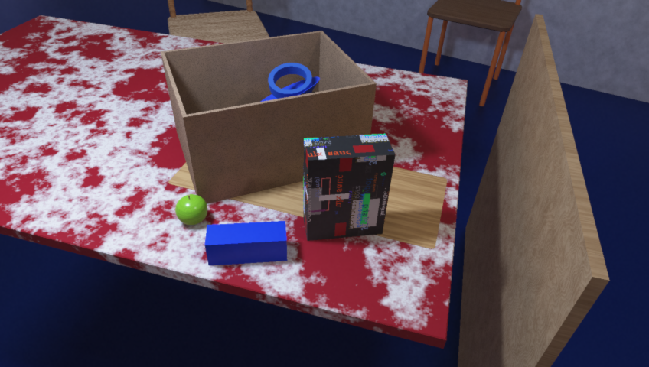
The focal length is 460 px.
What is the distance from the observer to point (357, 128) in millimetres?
1029

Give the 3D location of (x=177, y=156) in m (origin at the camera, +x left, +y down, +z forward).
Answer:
(0.357, -0.066, 1.119)

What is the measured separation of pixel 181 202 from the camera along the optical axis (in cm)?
91.3

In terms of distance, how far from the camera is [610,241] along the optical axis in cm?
183.8

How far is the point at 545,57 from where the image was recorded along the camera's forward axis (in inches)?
42.89

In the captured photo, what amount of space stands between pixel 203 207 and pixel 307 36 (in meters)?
0.53

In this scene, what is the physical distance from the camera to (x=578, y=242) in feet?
2.15

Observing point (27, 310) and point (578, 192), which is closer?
point (578, 192)

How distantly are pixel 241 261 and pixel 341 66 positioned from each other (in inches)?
20.65

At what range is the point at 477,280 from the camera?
136.6 centimetres

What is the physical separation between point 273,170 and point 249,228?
0.19 meters

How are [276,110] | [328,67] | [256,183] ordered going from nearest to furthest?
[276,110]
[256,183]
[328,67]

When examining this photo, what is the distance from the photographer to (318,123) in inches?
38.49

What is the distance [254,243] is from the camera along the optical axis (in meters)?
0.84

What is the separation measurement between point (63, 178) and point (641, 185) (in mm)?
2311

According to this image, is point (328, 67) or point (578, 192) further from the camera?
point (328, 67)

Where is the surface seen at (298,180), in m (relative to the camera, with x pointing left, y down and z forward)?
(0.060, -0.006, 1.055)
